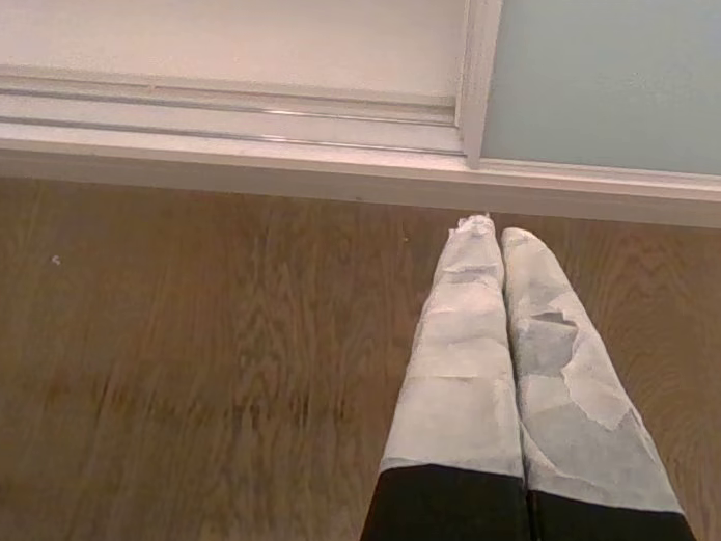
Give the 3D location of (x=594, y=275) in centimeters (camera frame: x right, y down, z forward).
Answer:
(28.8, 0.6, 79.6)

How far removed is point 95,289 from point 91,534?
27.2 cm

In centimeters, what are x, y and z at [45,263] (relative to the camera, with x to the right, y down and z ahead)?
(-36.9, -0.8, 83.2)

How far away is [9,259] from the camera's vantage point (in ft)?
2.744

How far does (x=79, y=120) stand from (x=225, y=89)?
0.571ft

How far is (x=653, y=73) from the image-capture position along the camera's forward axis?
613mm

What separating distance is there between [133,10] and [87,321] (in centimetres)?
40.7

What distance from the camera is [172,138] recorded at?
0.818 metres

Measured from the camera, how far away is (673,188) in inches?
29.56

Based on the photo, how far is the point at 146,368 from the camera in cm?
76.9

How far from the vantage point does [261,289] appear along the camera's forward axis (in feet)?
2.640

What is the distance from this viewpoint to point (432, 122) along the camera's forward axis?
812 millimetres

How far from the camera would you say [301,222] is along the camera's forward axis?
84.0cm

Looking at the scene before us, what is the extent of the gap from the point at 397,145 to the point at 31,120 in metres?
0.437

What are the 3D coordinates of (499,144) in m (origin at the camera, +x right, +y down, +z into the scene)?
(0.155, -0.140, 0.737)

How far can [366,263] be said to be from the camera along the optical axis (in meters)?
0.813

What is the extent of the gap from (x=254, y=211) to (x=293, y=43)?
22.0 centimetres

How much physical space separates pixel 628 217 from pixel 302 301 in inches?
16.42
